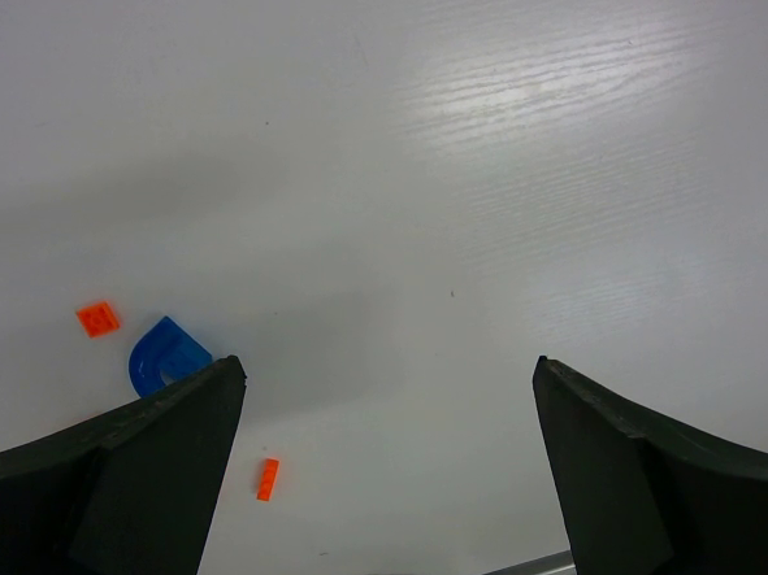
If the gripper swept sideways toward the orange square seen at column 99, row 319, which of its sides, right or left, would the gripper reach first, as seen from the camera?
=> right
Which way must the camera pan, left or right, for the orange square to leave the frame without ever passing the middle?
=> right
